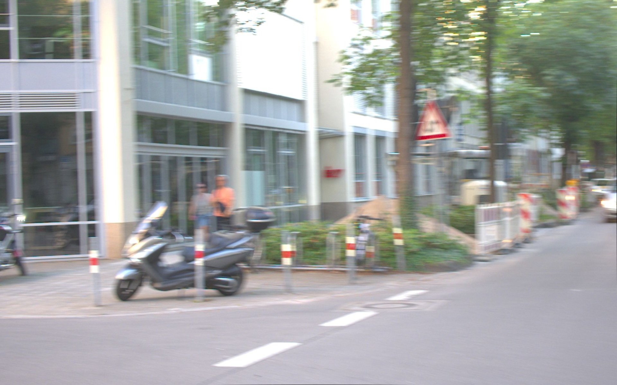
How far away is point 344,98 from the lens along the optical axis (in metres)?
38.5

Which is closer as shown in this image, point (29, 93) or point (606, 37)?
point (29, 93)

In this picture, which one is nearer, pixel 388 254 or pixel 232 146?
pixel 388 254

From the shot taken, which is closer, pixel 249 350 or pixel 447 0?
pixel 249 350

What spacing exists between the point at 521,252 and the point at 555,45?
21853 millimetres

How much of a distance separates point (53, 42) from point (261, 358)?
19.2 metres

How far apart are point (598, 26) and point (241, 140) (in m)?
20.9

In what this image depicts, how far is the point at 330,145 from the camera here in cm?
3870

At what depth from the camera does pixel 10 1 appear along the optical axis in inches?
1064

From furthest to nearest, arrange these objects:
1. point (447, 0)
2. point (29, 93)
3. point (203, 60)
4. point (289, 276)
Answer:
point (447, 0)
point (203, 60)
point (29, 93)
point (289, 276)

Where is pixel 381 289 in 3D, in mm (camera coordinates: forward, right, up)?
(16521, 1132, -1508)

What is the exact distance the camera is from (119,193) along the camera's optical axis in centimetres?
2229

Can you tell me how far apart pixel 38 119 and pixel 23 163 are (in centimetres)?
92

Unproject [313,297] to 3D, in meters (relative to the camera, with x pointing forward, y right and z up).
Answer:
(15.55, 0.10, -1.53)

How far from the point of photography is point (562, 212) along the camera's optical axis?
37859 mm

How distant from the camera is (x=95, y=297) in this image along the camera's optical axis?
52.1ft

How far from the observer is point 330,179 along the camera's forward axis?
38.7 metres

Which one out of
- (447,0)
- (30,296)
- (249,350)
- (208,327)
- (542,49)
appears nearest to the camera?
(249,350)

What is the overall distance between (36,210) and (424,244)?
799cm

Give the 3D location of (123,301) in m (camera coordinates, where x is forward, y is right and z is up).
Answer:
(15.46, -2.56, -1.57)

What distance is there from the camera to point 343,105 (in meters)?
38.5

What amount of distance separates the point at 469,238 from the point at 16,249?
10.4 meters

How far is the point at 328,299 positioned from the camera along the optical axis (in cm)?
1538
